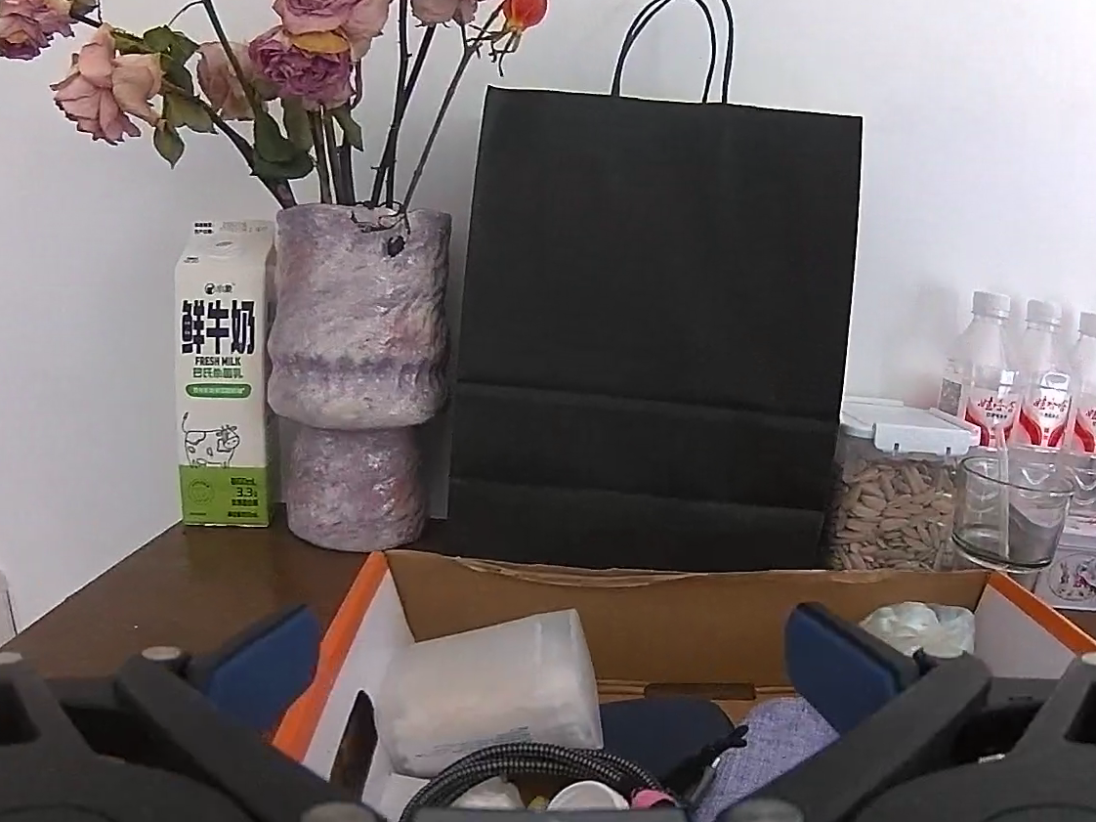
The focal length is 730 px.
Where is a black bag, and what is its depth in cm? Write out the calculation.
Location: (659, 287)
Opposite edges: (466, 259), (851, 296)
Size in the image = √((851 - 466)² + (296 - 259)²) = 387 px
Physical size ≈ 25.1 cm
Depth = focal length · physical size / size in the image = 730 · 25.1 / 387 = 47.3 cm
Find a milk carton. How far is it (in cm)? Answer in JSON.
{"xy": [226, 266], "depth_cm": 49.0}
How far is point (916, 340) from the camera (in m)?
0.562
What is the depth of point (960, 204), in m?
0.534
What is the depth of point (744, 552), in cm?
48.1
